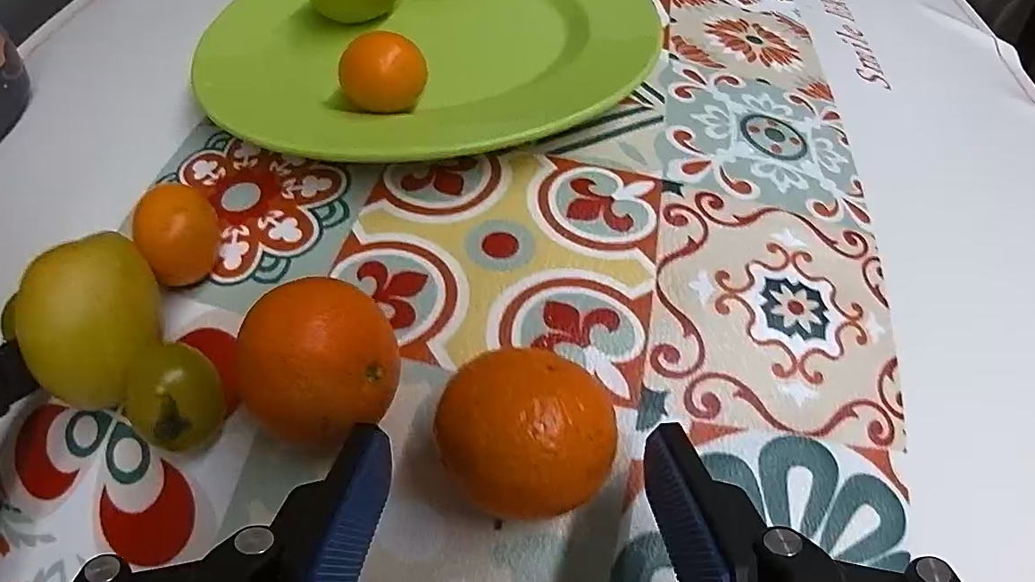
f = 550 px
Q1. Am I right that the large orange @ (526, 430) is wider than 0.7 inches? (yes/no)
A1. yes

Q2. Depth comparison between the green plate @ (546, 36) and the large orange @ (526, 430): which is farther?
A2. the green plate

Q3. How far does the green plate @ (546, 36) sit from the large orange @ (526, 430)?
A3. 7.8 inches

